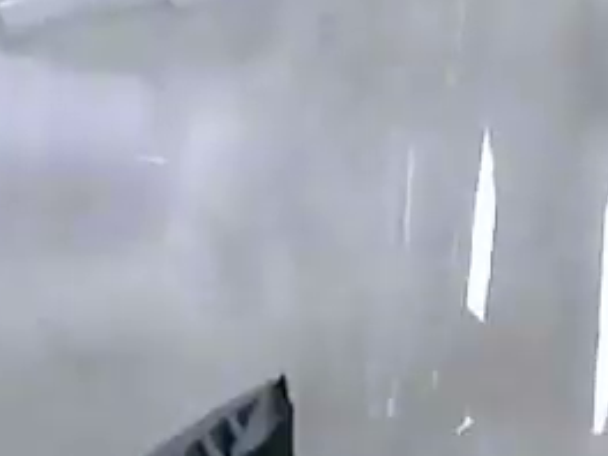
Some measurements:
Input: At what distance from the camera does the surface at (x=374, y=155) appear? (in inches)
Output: Around 7.2 inches
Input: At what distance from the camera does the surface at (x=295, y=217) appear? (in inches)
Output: Around 7.2 inches
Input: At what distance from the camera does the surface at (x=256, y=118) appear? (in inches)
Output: Around 7.3 inches
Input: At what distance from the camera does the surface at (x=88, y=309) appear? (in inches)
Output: Around 7.3 inches
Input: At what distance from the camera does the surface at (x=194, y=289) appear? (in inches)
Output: Around 7.2 inches
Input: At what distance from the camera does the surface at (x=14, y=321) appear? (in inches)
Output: Around 7.3 inches
